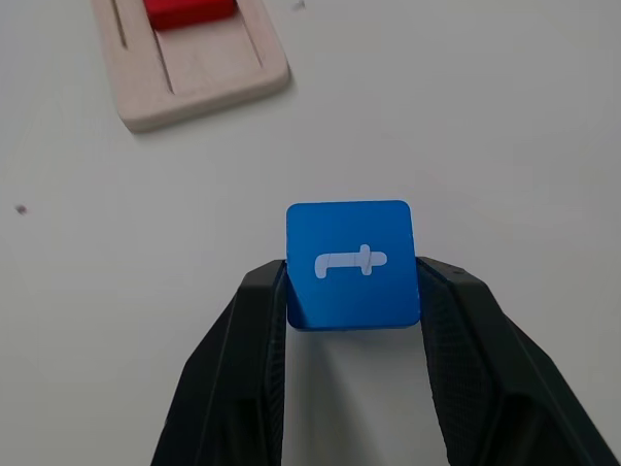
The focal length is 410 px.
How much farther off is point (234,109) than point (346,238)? 4.7 centimeters
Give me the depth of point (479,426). 6.3 centimeters
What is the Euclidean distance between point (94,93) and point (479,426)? 15.3 centimeters
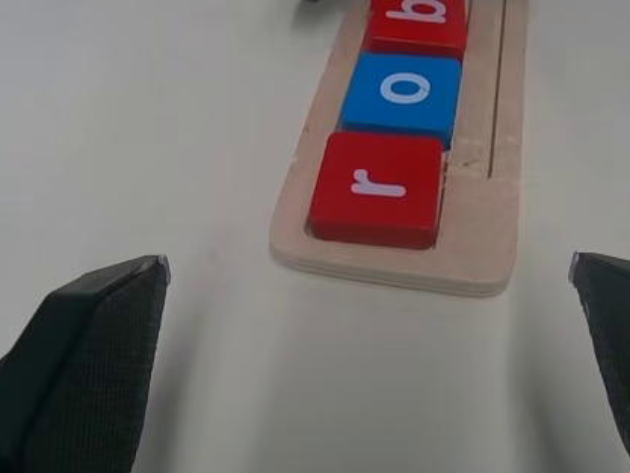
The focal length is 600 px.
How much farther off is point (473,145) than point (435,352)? 2.2 centimeters
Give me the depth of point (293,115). 18.0 centimeters
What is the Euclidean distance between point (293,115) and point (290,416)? 9.2 centimeters
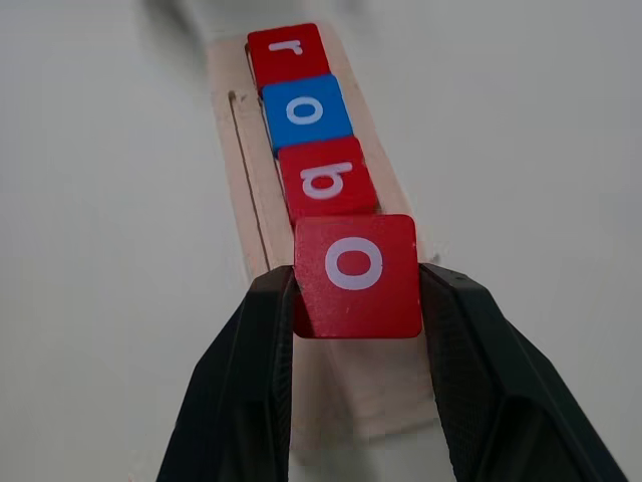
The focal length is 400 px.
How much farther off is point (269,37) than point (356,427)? 5.0 centimeters
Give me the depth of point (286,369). 7.3 centimeters
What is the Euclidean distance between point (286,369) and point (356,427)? 5.1 centimeters
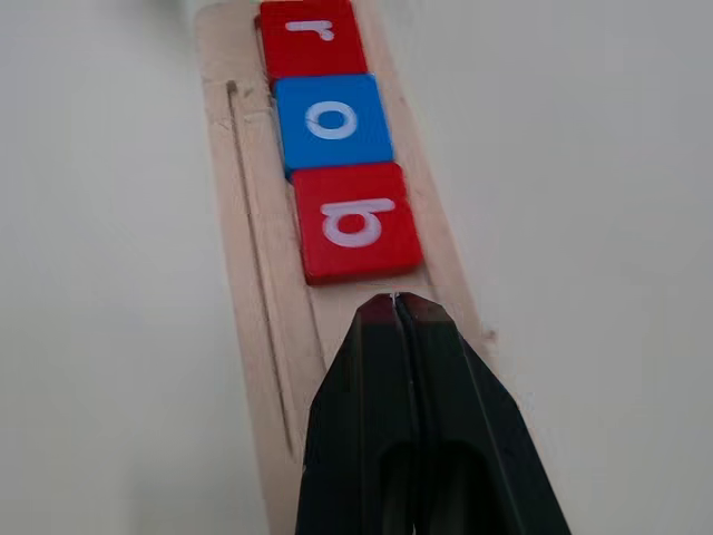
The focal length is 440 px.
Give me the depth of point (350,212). 11.1 centimeters
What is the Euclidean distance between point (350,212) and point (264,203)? 2.3 centimeters
